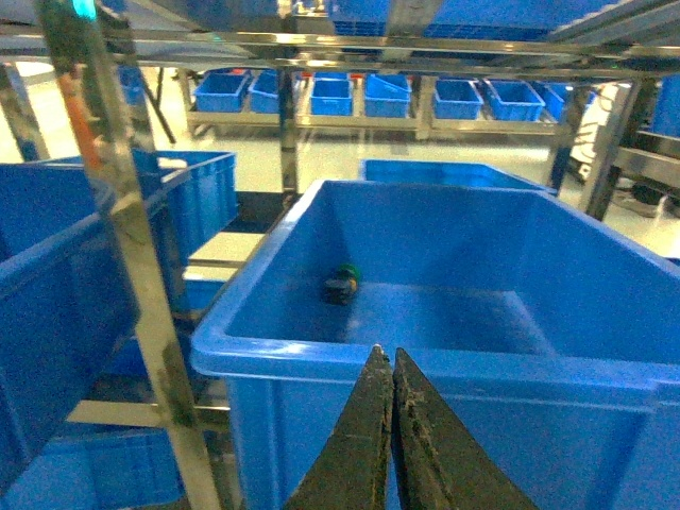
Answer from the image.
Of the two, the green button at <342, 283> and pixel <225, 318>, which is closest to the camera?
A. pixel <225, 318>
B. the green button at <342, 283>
A

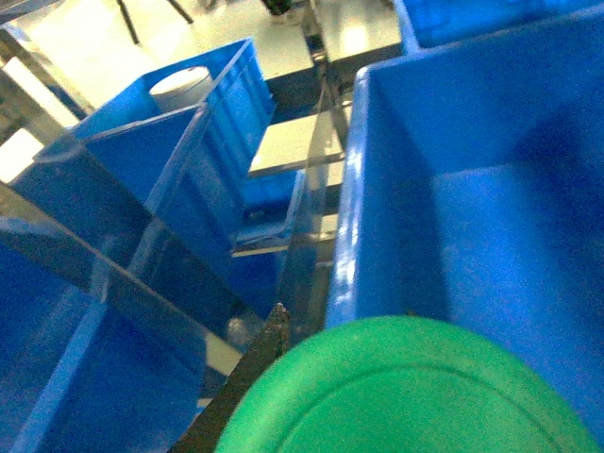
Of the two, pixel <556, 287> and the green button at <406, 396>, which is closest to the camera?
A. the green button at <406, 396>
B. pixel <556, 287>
A

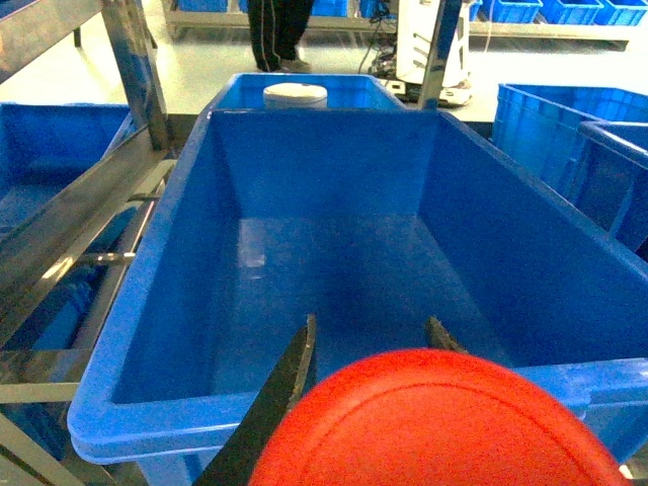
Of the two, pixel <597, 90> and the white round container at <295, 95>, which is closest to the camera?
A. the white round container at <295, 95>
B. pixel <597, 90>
A

